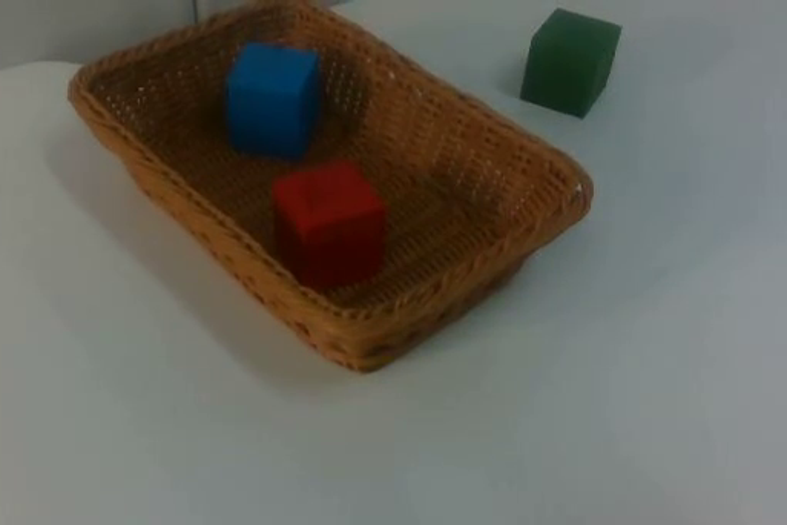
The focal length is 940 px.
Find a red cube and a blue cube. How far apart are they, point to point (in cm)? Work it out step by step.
Red cube: pixel (329, 208), depth ≈ 51.5 cm
Blue cube: pixel (273, 80), depth ≈ 59.4 cm
Gap in the image plane ≈ 10.0 cm
Depth gap = 59.4 - 51.5 = 7.9 cm
Distance = √(gap in the image plane² + depth gap²) = √(10.0² + 7.9²) = 12.7 cm
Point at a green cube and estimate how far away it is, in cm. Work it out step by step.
Location: (574, 46)
Edges: (530, 52), (608, 73)
Span in the image = √((608 - 530)² + (73 - 52)²) = 81 px
Actual span ≈ 5.9 cm
Depth = focal length × actual span / span in the image = 940 × 5.9 / 81 = 68.5 cm
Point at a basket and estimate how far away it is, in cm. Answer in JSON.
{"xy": [477, 192], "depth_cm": 58.0}
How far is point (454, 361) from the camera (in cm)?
52.7
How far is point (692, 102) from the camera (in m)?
0.696
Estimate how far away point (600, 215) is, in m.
0.611
